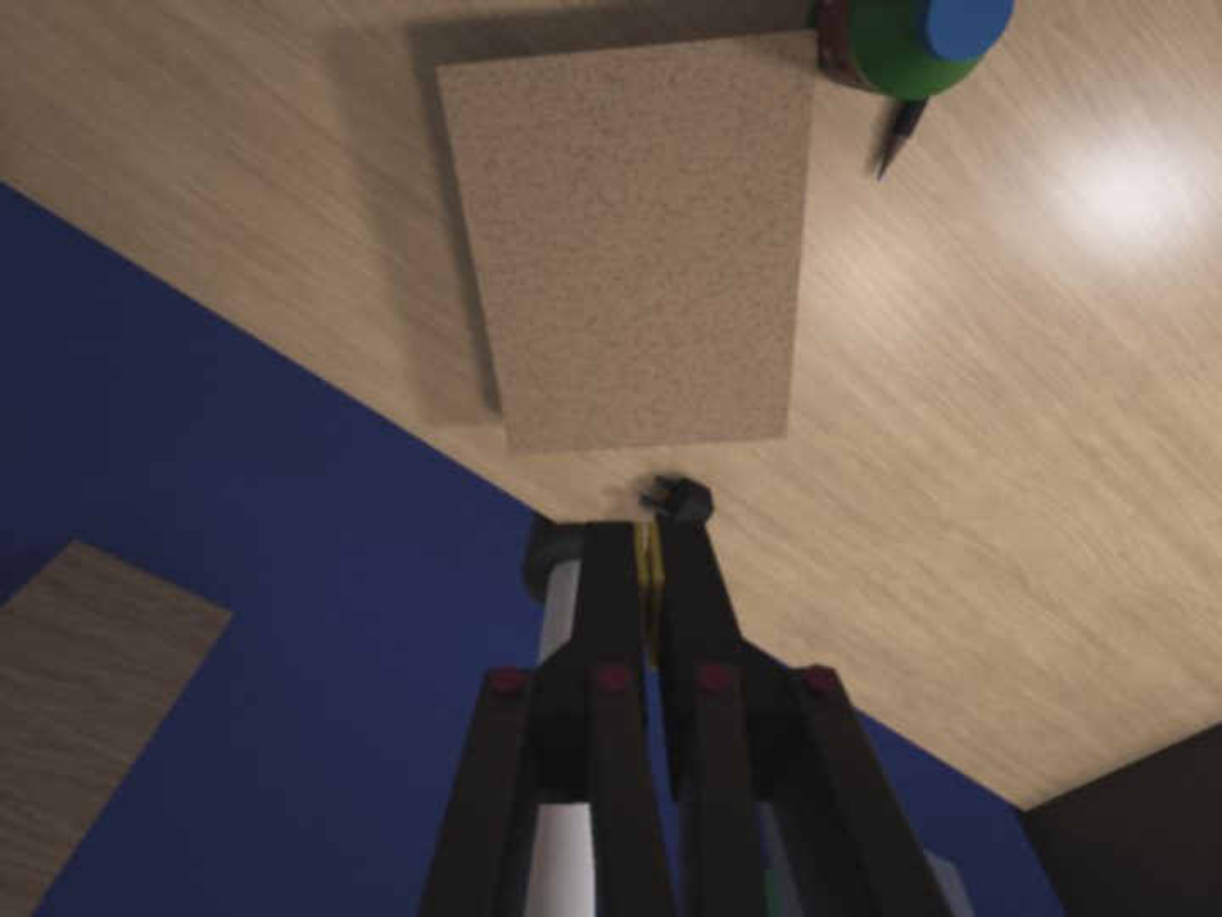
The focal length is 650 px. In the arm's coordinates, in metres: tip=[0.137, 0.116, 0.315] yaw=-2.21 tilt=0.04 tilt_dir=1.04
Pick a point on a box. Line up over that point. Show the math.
Box: at (637, 235)
Spot straight below the gripper: (631, 235)
Offset right in the picture ≈ 0.004 m
Offset up in the picture ≈ 0.000 m
Picture right, in the arm's axes = (cos(yaw), sin(yaw)) = (cos(-2.21), sin(-2.21)) = (-0.597, -0.803)
Picture up, in the arm's axes = (-sin(yaw), cos(yaw)) = (0.803, -0.597)
Move = offset right · picture right + offset up · picture up = 0.004 · (-0.597, -0.803) + 0.000 · (0.803, -0.597) = (-0.002, -0.003) m
Goal = tip + move = (0.137, 0.116) + (-0.002, -0.003) = (0.135, 0.113) m
Length of the move = √((-0.002)² + (-0.003)²) = 0.004 m
Lined up before moving (within 0.02 m)? 0.004 < 0.02, so yes
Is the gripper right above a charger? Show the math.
Charger: at (681, 501)
Spot straight below the gripper: (631, 235)
Offset right in the picture ≈ 0.043 m
Offset up in the picture ≈ -0.195 m
Picture right, in the arm's axes = (cos(yaw), sin(yaw)) = (cos(-2.21), sin(-2.21)) = (-0.597, -0.803)
Picture up, in the arm's axes = (-sin(yaw), cos(yaw)) = (0.803, -0.597)
Move = offset right · picture right + offset up · picture up = 0.043 · (-0.597, -0.803) + (-0.195) · (0.803, -0.597) = (-0.182, 0.082) m
Goal = tip + move = (0.137, 0.116) + (-0.182, 0.082) = (-0.045, 0.198) m
Length of the move = √((-0.182)² + 0.082²) = 0.200 m
Lined up (within 0.02 m)? 0.200 ≥ 0.02, so no
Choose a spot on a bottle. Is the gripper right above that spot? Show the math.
Bottle: at (905, 43)
Spot straight below the gripper: (631, 235)
Offset right in the picture ≈ 0.105 m
Offset up in the picture ≈ 0.090 m
Picture right, in the arm's axes = (cos(yaw), sin(yaw)) = (cos(-2.21), sin(-2.21)) = (-0.597, -0.803)
Picture up, in the arm's axes = (-sin(yaw), cos(yaw)) = (0.803, -0.597)
Move = offset right · picture right + offset up · picture up = 0.105 · (-0.597, -0.803) + 0.090 · (0.803, -0.597) = (0.010, -0.138) m
Goal = tip + move = (0.137, 0.116) + (0.010, -0.138) = (0.147, -0.022) m
Length of the move = √(0.010² + (-0.138)²) = 0.138 m
Lined up (within 0.02 m)? 0.138 ≥ 0.02, so no
